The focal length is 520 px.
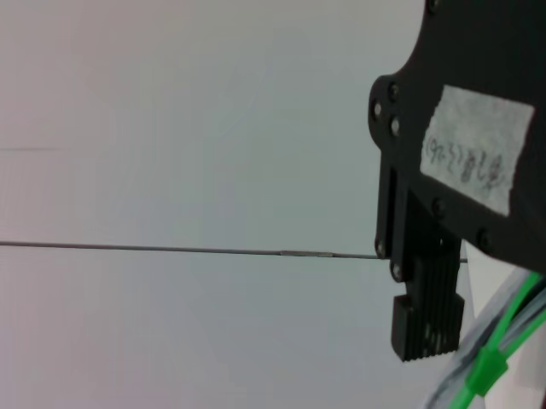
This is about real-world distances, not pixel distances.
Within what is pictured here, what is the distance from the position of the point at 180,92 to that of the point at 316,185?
14.2 centimetres

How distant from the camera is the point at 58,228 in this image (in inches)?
16.61

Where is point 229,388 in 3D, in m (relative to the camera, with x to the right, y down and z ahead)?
(-0.029, 0.139, 0.399)

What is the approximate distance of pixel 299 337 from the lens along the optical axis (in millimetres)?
410

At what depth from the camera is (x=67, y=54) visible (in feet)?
1.474

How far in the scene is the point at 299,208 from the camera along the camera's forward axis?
0.433 meters

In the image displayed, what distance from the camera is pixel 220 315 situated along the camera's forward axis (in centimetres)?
41.3

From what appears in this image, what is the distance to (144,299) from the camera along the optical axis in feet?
1.358

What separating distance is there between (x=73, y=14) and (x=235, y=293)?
0.907ft

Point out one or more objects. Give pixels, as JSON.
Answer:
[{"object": "green strip", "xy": [489, 370]}]

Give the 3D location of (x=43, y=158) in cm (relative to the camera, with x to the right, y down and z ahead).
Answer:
(-18.5, -4.0, 43.5)

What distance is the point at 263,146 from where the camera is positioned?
0.442m

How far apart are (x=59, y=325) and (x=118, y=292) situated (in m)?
0.050

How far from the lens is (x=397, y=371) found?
0.406 m

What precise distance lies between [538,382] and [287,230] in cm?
20.5
